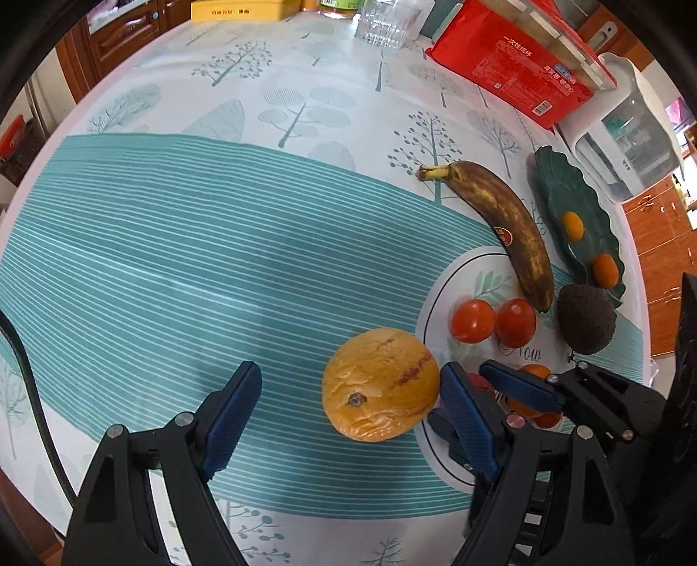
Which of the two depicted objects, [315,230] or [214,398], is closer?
[214,398]

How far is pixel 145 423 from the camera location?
108 millimetres

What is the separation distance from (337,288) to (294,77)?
22.6cm

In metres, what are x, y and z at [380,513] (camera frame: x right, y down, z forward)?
(0.021, 0.138, 0.127)

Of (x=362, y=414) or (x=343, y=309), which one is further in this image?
(x=343, y=309)

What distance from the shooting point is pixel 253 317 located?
14.0 cm

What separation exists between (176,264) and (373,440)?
0.143m

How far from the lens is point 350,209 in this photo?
0.173 meters

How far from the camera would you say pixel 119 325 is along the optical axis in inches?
4.62

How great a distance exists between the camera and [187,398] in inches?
4.71

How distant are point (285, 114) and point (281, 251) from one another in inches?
5.09

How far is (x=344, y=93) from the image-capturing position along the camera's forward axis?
20.8 cm

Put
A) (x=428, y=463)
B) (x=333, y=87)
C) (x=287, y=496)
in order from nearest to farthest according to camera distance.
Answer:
(x=287, y=496) < (x=428, y=463) < (x=333, y=87)

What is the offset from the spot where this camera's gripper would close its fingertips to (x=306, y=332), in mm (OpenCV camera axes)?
(-22, -14, 15)

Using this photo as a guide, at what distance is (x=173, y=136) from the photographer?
15.5 centimetres

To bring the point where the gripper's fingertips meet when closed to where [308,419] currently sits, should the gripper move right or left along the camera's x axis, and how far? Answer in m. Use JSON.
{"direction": "left", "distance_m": 0.021}

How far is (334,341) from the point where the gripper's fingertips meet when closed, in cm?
2.1

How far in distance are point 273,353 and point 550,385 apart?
15.8 cm

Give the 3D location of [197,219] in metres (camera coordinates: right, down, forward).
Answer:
(-0.094, -0.048, 0.145)

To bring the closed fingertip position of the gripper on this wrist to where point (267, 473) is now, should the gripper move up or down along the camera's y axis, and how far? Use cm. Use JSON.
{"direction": "down", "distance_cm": 6.4}

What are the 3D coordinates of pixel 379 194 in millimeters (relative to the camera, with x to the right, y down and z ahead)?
(23, -72, 182)

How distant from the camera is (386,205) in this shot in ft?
0.593

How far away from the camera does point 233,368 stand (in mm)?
131

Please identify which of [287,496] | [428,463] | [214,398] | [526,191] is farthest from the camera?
[526,191]

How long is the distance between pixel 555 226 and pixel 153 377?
1.233 ft

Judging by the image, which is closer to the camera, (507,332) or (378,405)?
(378,405)
